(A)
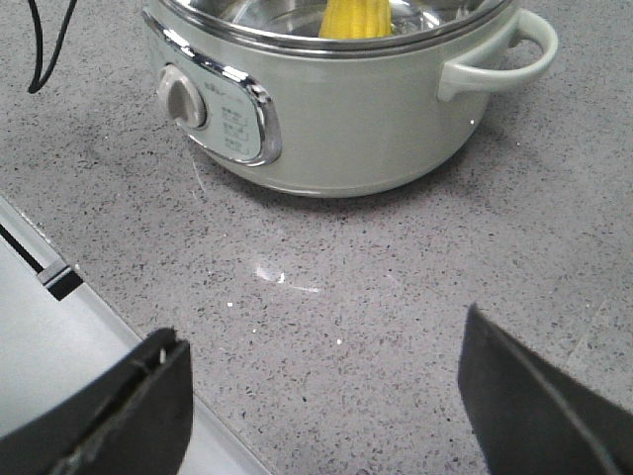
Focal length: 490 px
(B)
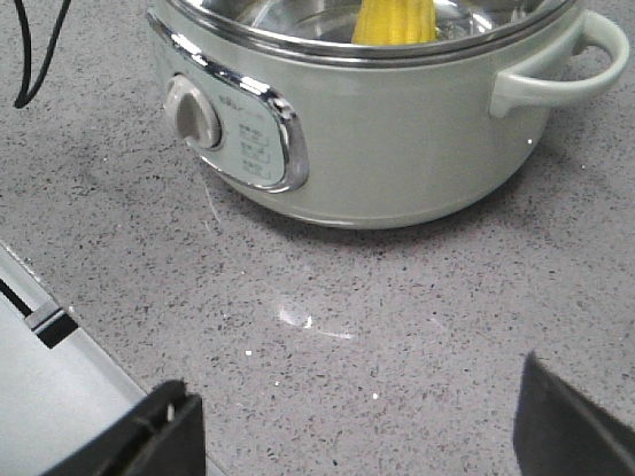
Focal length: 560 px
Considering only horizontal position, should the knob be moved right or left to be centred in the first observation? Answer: right
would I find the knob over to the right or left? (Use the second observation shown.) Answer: left
